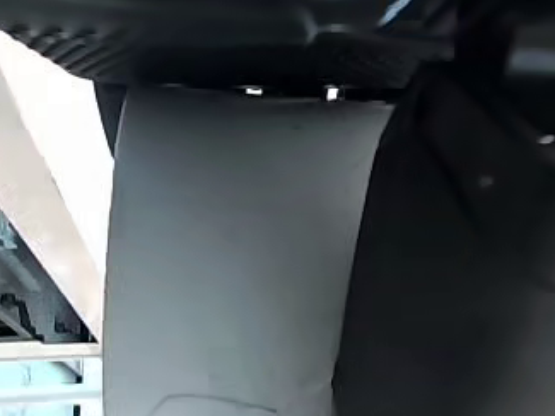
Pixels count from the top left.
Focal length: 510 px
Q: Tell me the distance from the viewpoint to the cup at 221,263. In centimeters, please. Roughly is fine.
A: around 7 cm
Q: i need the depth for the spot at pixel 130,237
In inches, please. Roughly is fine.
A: around 3 in
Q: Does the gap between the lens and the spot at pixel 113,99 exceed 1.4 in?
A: yep
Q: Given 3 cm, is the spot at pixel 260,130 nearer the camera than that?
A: nope
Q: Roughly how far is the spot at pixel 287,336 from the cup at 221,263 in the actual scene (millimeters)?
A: around 15 mm
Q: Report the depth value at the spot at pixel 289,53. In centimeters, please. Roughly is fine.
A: around 7 cm
